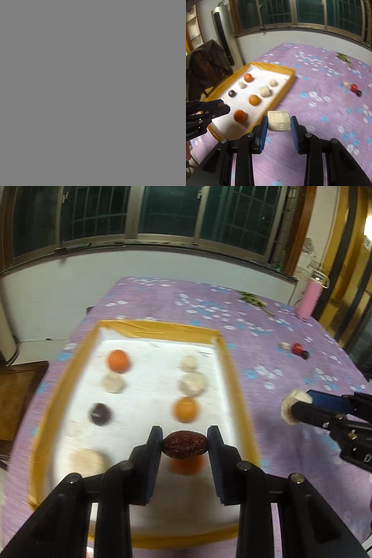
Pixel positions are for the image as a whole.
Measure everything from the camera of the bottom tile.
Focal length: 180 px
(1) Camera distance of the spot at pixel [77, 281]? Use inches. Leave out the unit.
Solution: 43.0
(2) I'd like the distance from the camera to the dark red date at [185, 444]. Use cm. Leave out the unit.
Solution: 10.8
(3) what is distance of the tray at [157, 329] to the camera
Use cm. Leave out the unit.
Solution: 31.7
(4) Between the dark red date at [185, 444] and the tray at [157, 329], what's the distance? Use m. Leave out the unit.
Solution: 0.248
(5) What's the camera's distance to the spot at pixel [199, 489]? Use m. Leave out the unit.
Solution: 0.161
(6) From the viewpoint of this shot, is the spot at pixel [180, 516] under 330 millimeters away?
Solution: Yes
